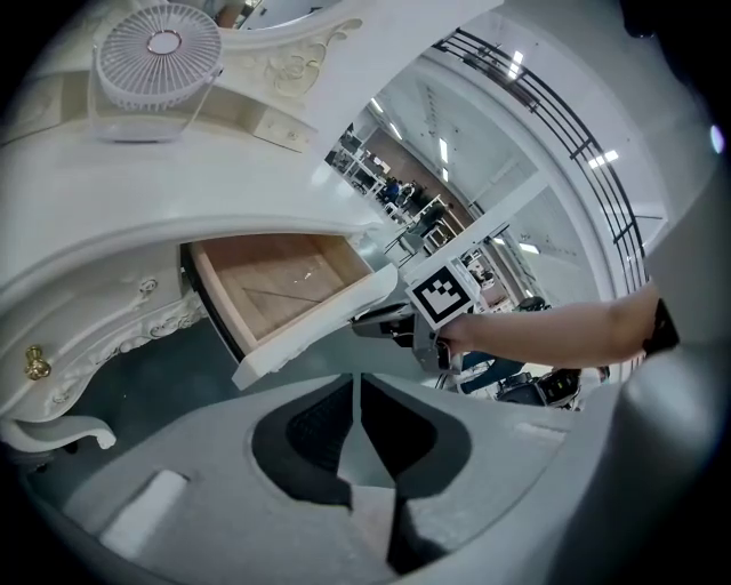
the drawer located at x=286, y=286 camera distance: 12.3in
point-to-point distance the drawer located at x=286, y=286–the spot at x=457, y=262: 11.5in
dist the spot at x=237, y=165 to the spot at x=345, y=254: 11.3in
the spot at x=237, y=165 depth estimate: 7.3in
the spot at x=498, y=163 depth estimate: 89.1in
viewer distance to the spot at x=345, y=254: 16.5in
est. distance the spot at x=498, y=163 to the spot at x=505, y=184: 19.1in
